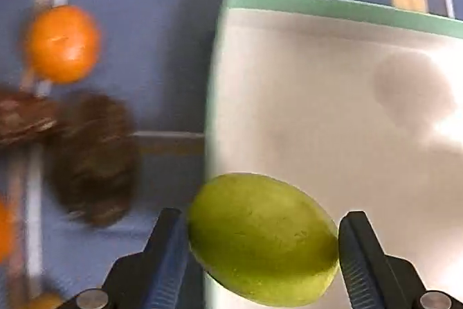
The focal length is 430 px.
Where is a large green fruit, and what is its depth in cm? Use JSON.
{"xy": [261, 237], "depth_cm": 11.0}
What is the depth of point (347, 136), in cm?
20.7
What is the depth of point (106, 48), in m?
0.197
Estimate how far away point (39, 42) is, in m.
0.166
